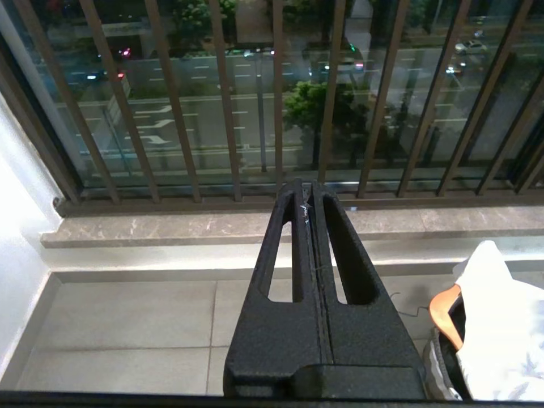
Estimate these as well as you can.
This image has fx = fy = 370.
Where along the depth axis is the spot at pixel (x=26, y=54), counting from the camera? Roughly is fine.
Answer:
around 86 centimetres
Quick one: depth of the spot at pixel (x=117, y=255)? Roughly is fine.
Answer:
around 121 centimetres
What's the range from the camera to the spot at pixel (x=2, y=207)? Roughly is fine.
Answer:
around 102 centimetres
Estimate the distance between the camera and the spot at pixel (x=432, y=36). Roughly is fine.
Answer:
around 80 centimetres
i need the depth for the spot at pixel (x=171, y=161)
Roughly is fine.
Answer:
around 106 centimetres
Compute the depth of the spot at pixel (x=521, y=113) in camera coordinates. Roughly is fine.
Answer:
around 93 centimetres
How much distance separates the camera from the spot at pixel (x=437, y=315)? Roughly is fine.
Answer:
around 84 centimetres
